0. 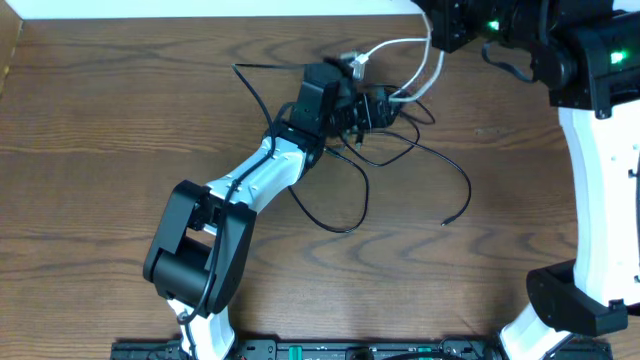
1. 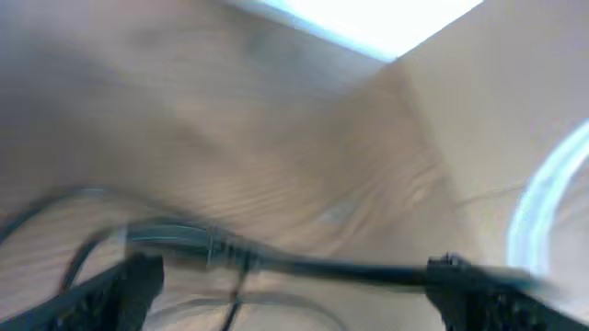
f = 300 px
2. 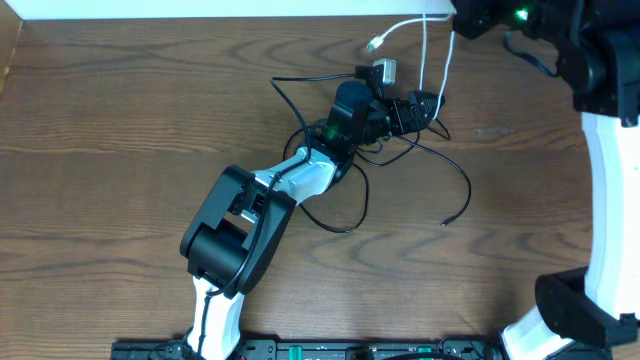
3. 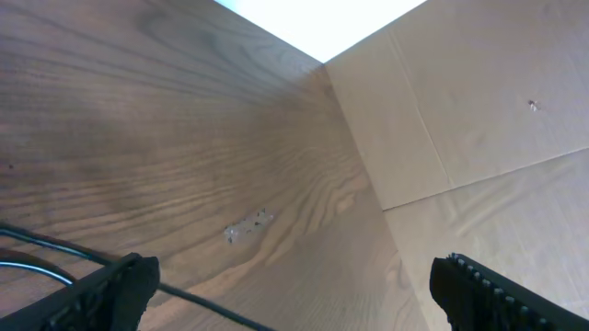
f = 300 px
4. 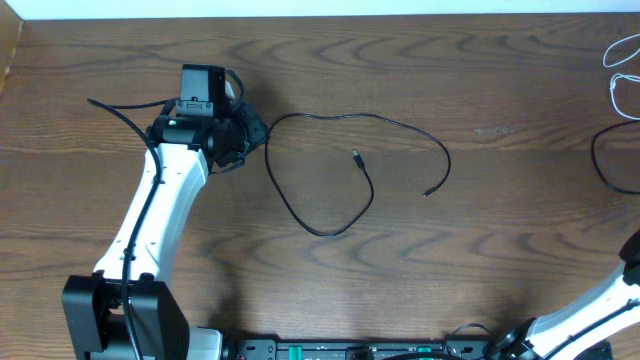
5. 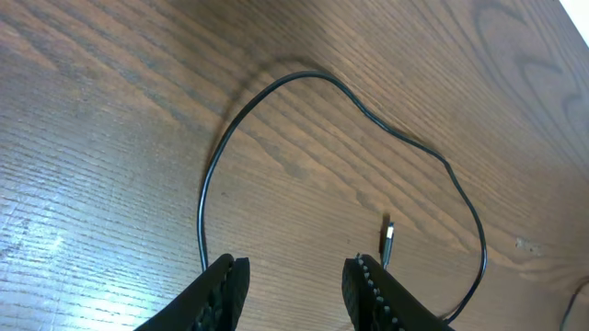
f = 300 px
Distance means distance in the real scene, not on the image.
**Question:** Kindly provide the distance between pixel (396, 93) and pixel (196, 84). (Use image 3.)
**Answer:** 535 mm.

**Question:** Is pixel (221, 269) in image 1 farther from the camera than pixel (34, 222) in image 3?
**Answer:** Yes.

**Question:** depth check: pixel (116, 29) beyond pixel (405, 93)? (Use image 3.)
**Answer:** No.

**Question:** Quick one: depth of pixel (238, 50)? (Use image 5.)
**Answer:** 217 mm.

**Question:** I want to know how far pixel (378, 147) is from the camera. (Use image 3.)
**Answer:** 749 mm.

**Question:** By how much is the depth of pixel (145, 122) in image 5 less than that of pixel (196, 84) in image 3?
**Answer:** 123 mm.

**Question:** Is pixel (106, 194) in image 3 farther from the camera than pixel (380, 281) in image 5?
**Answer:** Yes.

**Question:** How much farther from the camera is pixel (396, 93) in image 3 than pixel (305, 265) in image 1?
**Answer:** 413 mm.

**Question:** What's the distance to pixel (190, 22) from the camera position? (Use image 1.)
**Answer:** 310 mm.

